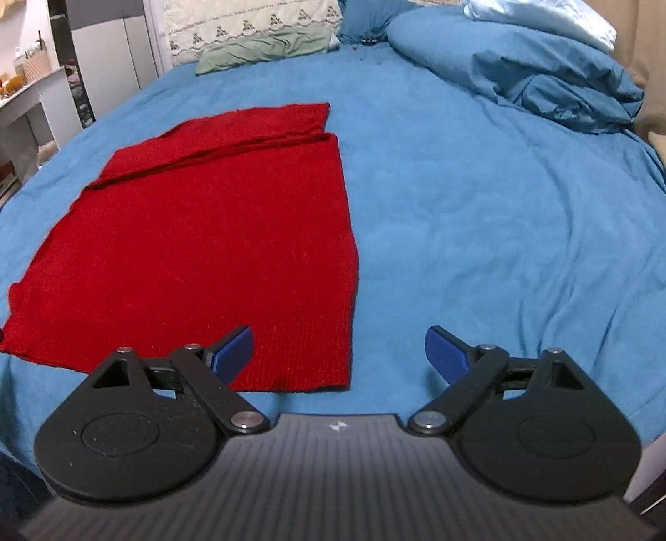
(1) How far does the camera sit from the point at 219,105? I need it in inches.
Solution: approx. 24.6 inches
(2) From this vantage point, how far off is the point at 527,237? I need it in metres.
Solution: approx. 0.205 metres
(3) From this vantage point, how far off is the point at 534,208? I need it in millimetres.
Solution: approx. 234 millimetres
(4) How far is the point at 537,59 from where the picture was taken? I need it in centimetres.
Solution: approx. 40.1 centimetres
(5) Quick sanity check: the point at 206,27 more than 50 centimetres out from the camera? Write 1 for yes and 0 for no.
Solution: 1
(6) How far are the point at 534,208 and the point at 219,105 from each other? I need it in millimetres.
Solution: approx. 682 millimetres
